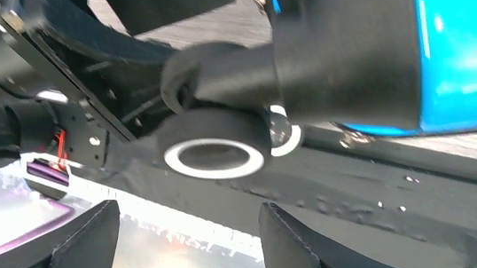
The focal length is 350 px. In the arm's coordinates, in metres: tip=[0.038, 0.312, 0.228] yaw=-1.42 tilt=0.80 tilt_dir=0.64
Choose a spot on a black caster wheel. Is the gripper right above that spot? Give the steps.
Black caster wheel: at (212, 144)
Going straight down, the gripper lands at: (278, 157)
Error right in the picture ≈ 0.013 m, after correcting for the viewing angle (in raw pixels, the point is left of the landing spot)
Error up in the picture ≈ 0.030 m
Picture right, in the arm's axes = (cos(yaw), sin(yaw)) = (cos(-1.42), sin(-1.42)) = (0.150, -0.989)
Picture up, in the arm's axes = (-sin(yaw), cos(yaw)) = (0.989, 0.150)
Move = error right × picture right + error up × picture up = 0.013 × (0.150, -0.989) + 0.030 × (0.989, 0.150) = (0.032, -0.008) m
Target = tip + move = (0.038, 0.312) + (0.032, -0.008) = (0.070, 0.304) m
Length of the move = √(0.032² + (-0.008)²) = 0.033 m
Lined up (within 0.02 m)? 0.033 ≥ 0.02, so no
